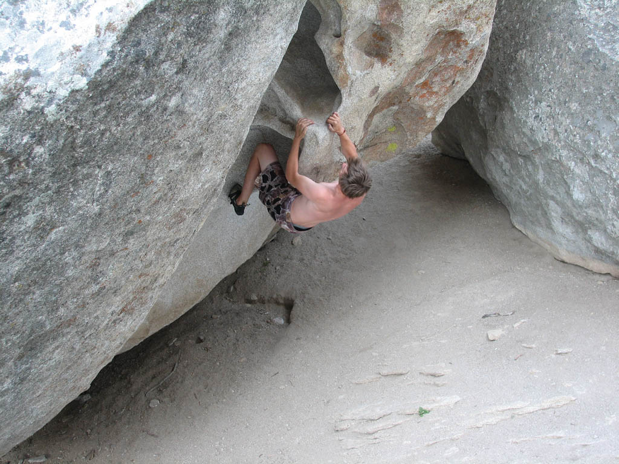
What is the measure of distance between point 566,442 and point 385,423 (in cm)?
79

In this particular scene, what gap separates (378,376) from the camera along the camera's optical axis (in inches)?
118

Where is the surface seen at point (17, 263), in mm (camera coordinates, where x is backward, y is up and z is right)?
(-1758, -102, -937)

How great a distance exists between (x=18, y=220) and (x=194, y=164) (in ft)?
2.14

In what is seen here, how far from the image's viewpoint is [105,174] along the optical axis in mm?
1818

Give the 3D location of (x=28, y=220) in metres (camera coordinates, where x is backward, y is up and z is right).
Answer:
(-1.71, 0.04, -0.88)

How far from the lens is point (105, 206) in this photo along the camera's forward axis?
1.88 metres

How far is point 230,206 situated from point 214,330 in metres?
0.98

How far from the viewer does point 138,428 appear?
125 inches

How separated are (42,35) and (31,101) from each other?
0.19 meters

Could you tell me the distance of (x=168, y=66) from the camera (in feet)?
5.87

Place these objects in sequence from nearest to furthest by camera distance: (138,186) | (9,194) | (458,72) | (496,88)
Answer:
(9,194)
(138,186)
(458,72)
(496,88)

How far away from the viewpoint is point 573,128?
10.2 ft

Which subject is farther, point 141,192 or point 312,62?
point 312,62

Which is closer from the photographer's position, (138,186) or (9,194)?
(9,194)

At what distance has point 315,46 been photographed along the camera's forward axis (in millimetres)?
3037

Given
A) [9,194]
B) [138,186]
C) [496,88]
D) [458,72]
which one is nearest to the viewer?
[9,194]

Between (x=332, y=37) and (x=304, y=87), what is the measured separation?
411 mm

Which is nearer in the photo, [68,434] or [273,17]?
[273,17]

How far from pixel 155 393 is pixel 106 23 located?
2435 mm

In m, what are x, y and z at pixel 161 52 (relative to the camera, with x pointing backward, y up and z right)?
(-1.75, 0.58, -0.47)

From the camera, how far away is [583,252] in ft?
11.1

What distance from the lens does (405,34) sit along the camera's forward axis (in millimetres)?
2617
